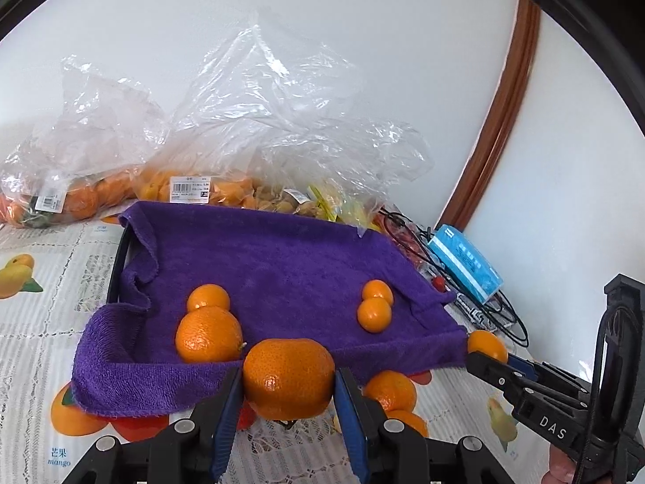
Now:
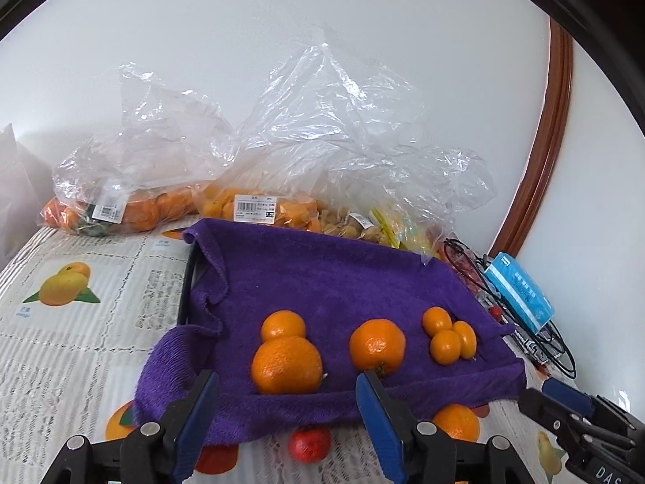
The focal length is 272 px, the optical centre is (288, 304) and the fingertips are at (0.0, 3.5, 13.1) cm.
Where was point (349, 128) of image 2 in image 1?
[273, 105]
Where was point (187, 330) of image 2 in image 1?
[115, 308]
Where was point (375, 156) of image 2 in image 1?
[301, 131]
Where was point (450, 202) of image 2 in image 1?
[382, 174]
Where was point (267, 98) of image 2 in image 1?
[200, 81]
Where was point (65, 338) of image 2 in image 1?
[13, 328]
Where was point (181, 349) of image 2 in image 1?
[108, 325]
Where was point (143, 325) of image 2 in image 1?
[81, 308]
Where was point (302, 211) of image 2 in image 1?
[236, 189]
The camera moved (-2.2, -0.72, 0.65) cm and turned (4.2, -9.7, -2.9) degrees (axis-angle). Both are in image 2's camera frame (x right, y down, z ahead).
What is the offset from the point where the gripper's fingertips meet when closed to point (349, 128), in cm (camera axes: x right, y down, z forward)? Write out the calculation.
Same point in image 1: (273, 105)
Lens distortion: too large to triangulate
Estimated depth ≈ 17.5 cm
Right of the camera ≈ 4.8 cm
Down from the camera ≈ -13.7 cm
From the fingertips = (right, down, depth) - fingertips = (4.8, -13.7, 17.5) - (0.0, 3.5, 13.1) = (4.8, -17.2, 4.4) cm
Would the fingertips close on that exact spot? no
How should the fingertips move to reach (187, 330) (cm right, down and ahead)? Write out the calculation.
Same point in image 1: (115, 308)
Lens distortion: too large to triangulate
Estimated depth ≈ 15.6 cm
Right of the camera ≈ -6.1 cm
Down from the camera ≈ 1.6 cm
From the fingertips = (right, down, depth) - fingertips = (-6.1, 1.6, 15.6) - (0.0, 3.5, 13.1) = (-6.1, -1.9, 2.5) cm
Would the fingertips close on that exact spot? no
